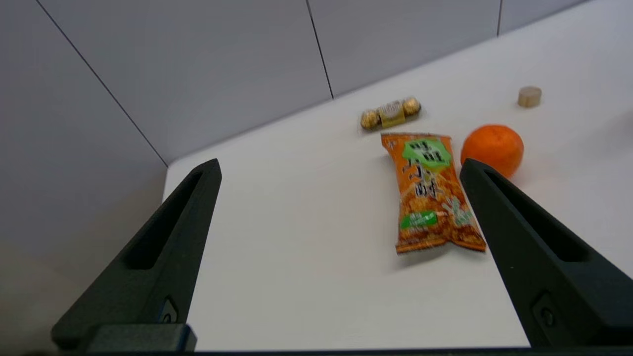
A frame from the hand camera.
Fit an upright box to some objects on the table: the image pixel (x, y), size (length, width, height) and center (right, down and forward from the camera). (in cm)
1. orange snack bag: [434, 211], [20.0, 9.4, 5.3], [14.6, 1.1, 42.7] cm

